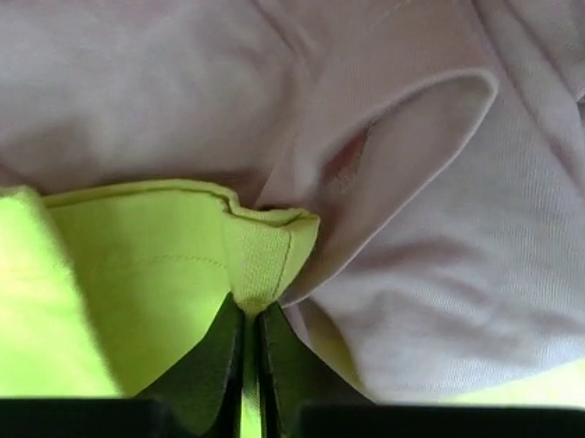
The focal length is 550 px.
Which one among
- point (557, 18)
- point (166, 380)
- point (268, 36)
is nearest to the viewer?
point (166, 380)

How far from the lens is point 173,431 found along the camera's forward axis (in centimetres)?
3.8

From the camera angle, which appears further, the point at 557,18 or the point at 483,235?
the point at 483,235

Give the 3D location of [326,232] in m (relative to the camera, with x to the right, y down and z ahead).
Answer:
(0.008, 0.003, 0.140)

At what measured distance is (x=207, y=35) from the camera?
0.132m

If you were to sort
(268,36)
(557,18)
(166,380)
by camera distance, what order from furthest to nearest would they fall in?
(268,36) → (557,18) → (166,380)

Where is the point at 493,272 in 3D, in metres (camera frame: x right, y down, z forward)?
(0.052, 0.014, 0.146)

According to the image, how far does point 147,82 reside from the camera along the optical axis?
0.449ft

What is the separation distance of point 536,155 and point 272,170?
62 mm

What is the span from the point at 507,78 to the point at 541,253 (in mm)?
46

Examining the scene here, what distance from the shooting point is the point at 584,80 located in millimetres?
118

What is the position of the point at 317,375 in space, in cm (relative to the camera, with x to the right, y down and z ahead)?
(0.4, 2.6, 9.1)

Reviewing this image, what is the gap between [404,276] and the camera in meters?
0.150

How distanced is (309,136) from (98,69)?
5.6 cm

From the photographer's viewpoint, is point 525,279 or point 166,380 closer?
point 166,380

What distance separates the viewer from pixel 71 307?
0.461ft

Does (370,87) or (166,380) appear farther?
(370,87)

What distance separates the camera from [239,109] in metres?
0.139

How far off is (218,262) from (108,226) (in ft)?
0.106

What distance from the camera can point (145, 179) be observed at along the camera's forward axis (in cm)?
14.7

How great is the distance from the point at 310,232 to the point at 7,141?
8.5 cm

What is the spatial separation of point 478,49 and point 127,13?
0.079 meters

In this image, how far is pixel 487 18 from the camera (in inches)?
4.67
